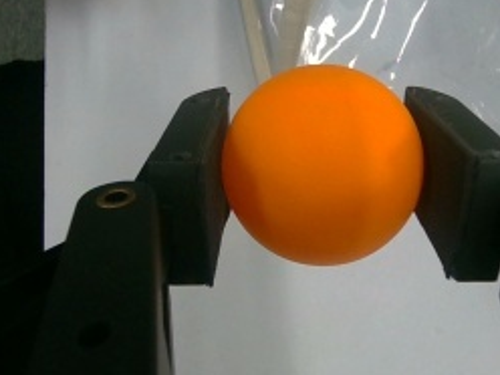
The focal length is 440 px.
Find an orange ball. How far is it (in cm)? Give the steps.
Pixel: (323, 148)
Edges: (252, 94), (391, 234)
Apparent span = √((391 - 252)² + (234 - 94)²) = 197 px
True span ≈ 4.2 cm
Distance = focal length · true span / apparent span = 440 · 4.2 / 197 = 9.4 cm
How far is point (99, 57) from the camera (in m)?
0.324
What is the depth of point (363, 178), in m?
0.086
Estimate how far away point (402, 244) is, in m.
0.278
